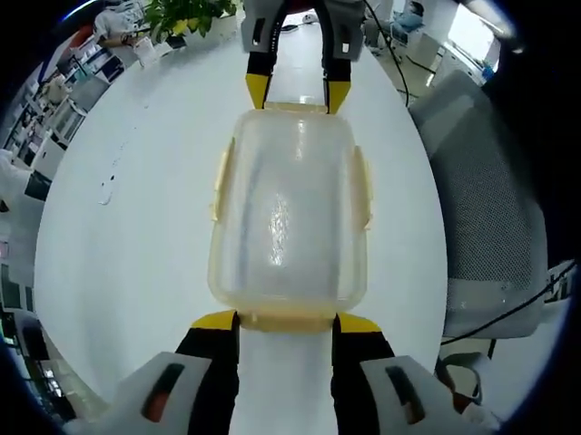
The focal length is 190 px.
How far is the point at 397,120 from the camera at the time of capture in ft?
0.925

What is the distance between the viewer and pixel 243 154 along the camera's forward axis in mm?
185

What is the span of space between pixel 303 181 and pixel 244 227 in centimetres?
7.0

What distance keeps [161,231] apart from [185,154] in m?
0.126

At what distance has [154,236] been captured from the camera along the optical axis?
0.727ft

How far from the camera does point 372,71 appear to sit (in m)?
0.341

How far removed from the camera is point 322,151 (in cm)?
18.7

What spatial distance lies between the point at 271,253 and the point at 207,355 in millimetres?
106

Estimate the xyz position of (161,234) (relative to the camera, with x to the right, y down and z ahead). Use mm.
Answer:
(-173, 13, 223)

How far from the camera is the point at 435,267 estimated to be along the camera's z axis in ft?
0.678

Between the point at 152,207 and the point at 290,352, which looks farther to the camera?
the point at 152,207

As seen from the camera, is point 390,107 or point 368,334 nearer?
point 368,334

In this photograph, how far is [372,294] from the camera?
200 millimetres

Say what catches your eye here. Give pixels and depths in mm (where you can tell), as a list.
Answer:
- clear container [289, 214]
- white round table [136, 236]: 222 mm

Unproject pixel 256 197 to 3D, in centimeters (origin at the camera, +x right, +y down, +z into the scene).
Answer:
(-2.9, -2.6, 17.6)

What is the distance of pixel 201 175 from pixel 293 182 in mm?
146

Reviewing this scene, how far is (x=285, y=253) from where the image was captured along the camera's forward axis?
0.162 meters

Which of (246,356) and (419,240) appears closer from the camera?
(246,356)
